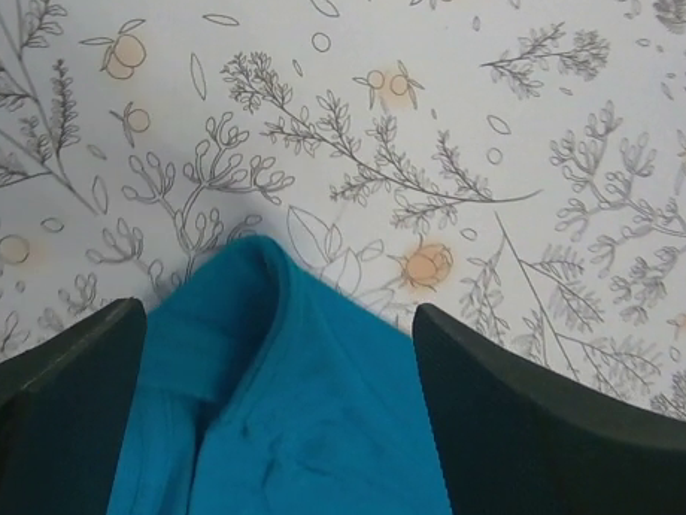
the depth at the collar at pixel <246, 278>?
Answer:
19.1 centimetres.
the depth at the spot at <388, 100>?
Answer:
20.2 centimetres.
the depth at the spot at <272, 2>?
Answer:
17.9 centimetres.
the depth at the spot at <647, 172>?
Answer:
25.4 centimetres.
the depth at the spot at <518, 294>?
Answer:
24.4 centimetres.
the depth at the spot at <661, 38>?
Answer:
23.9 centimetres.
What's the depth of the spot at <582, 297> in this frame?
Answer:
25.7 centimetres.
